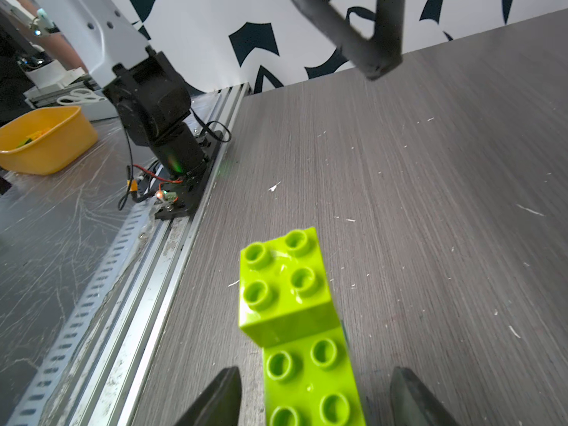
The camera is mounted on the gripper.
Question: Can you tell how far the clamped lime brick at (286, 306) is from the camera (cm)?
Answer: About 8.6 cm

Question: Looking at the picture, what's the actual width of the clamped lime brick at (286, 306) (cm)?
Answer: About 3.0 cm

